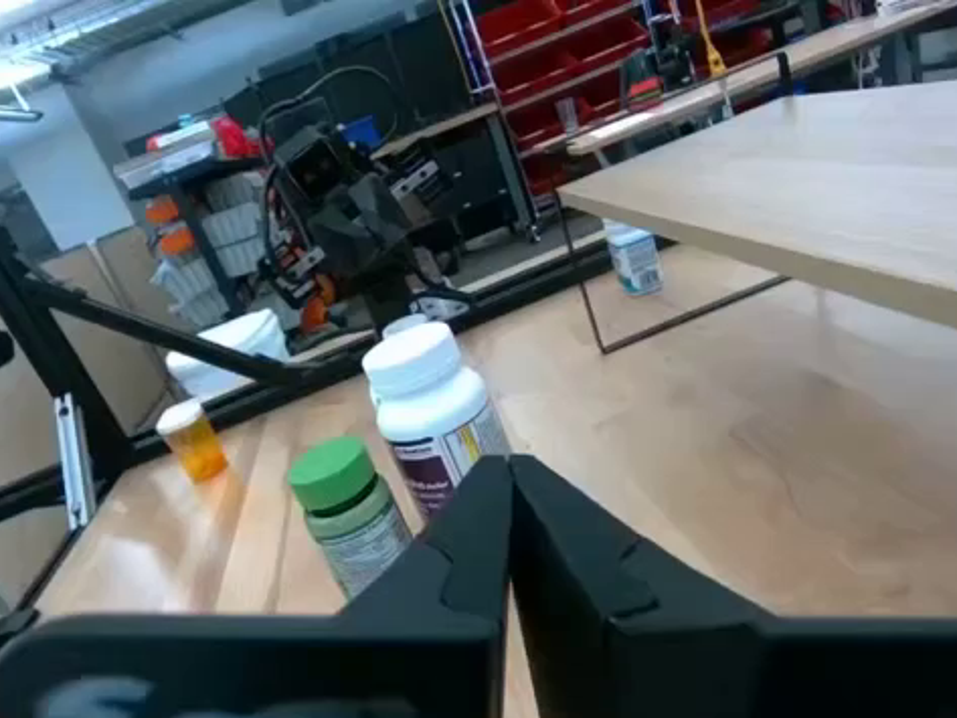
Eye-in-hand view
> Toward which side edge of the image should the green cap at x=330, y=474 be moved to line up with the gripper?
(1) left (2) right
(2)
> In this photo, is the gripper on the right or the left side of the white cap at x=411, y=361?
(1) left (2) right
(2)
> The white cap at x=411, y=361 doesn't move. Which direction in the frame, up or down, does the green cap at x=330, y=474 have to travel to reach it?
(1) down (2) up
(2)
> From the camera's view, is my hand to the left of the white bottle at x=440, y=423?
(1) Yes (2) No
(2)
